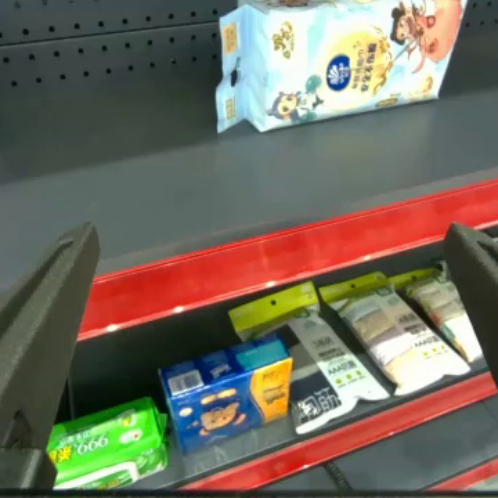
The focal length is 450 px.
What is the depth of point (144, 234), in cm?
31.7
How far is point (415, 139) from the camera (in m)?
0.416
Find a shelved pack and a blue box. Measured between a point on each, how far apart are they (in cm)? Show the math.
Shelved pack: pixel (328, 60), depth: about 39.6 cm
Blue box: pixel (227, 388), depth: about 55.1 cm
Offset across the image: about 34.8 cm
Depth offset = 55.1 - 39.6 = 15.5 cm
Straight-line distance = sqrt(offset across the image^2 + depth offset^2) = sqrt(34.8^2 + 15.5^2) = 38.1 cm
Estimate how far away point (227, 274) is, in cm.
32.2
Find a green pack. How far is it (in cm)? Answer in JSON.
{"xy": [107, 448], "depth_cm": 53.3}
